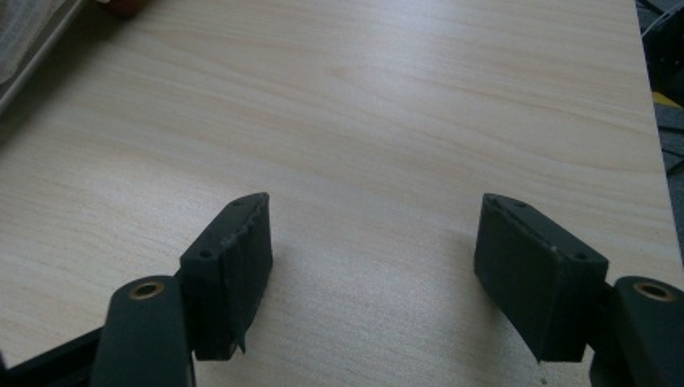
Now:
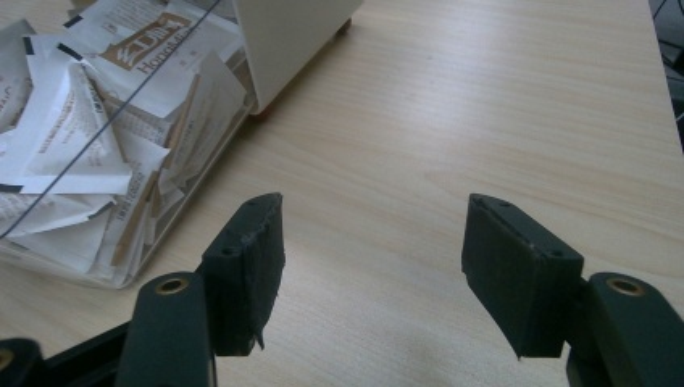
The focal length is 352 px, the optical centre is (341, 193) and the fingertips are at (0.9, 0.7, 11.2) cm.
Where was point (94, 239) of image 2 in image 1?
out of view
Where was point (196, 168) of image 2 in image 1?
[6, 71]
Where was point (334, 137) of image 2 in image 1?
[222, 34]
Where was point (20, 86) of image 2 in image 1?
out of view
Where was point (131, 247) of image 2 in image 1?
out of view
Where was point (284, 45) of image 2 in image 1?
out of view
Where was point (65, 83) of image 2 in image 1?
out of view
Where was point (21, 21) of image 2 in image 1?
out of view
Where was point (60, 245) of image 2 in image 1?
out of view
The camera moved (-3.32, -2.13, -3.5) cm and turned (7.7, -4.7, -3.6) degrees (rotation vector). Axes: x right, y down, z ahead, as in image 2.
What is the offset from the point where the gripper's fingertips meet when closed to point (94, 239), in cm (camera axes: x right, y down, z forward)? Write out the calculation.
Match in image 1: out of view, so can't triangulate
Estimated depth ≈ 13.8 cm
Right of the camera = (x − centre x) × depth ÷ focal length = (94 − 341) × 13.8 ÷ 352 = -9.7 cm
Down from the camera = (y − centre y) × depth ÷ focal length = (239 − 193) × 13.8 ÷ 352 = 1.8 cm
Offset = (right, down, depth) − fingertips = (-9.7, 1.8, 13.8) − (0.9, 0.7, 11.2) = (-10.6, 1.1, 2.6) cm
Is that point where the fingertips would close? no
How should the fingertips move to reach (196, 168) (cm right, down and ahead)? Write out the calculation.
Match in image 1: (6, 71)
Lens distortion: small
Without the rotation = (6, 71) rotated by (-7.7, 4.7, 3.6) degrees = (74, 111)
Parallax in x = 74 − 196 = -122 px
Pixels from centre = 74 − 341 = -267 px
Depth = (focal length × move right − pixels from centre × move ahead) ÷ parallax = (352 × (-3.32) − (-267) × (-3.5)) ÷ (-122) = (-1168.64 − 934.5) ÷ (-122) = -2103.14 ÷ (-122) = 17.2 cm
Right of the camera = (x − centre x) × depth ÷ focal length = (196 − 341) × 17.2 ÷ 352 = -7.1 cm
Down from the camera = (y − centre y) × depth ÷ focal length = (168 − 193) × 17.2 ÷ 352 = -1.2 cm
Offset = (right, down, depth) − fingertips = (-7.1, -1.2, 17.2) − (0.9, 0.7, 11.2) = (-8.0, -1.9, 6.0) cm
Is that point where the fingertips would close? no
